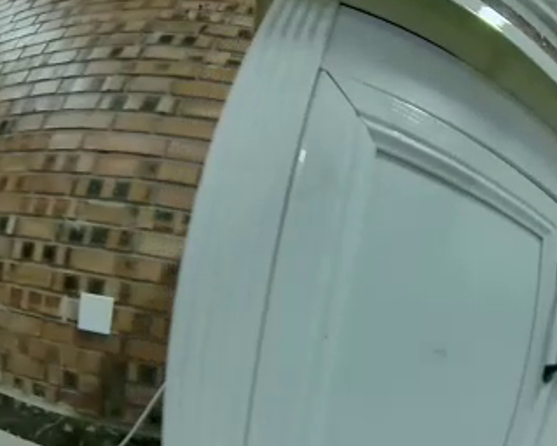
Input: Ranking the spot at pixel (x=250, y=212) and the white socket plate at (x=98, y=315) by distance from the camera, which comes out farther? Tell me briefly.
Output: That would be the white socket plate at (x=98, y=315).
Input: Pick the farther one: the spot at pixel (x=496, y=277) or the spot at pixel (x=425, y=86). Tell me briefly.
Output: It's the spot at pixel (x=425, y=86).
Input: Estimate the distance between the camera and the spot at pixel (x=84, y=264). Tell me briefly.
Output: Estimated at 58.9 cm.
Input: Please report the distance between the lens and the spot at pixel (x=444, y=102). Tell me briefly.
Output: Approximately 20.0 cm.
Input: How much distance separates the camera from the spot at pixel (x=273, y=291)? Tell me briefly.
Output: I'd say 14.4 cm.
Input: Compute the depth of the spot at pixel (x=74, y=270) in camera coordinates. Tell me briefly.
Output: The spot at pixel (x=74, y=270) sits about 58.3 cm away.
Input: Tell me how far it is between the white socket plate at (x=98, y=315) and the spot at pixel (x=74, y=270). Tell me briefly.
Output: 13.1 cm
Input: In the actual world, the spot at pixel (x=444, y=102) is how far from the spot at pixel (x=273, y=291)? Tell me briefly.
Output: That's roughly 20.5 cm.
